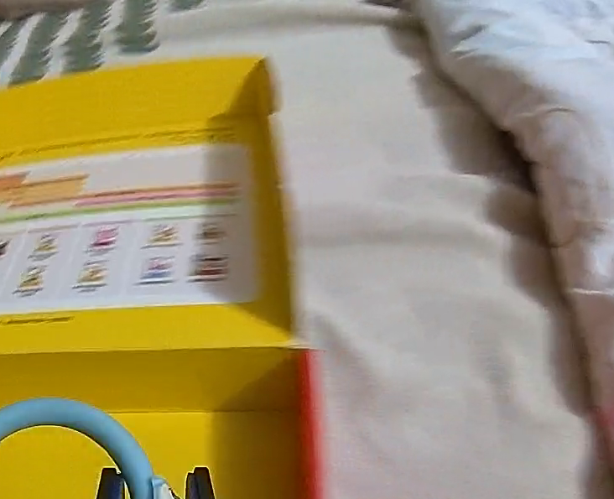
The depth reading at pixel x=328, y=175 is 369 millimeters.
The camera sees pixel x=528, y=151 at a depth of 360 millimeters.
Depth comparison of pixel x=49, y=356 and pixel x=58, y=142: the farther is pixel x=58, y=142.
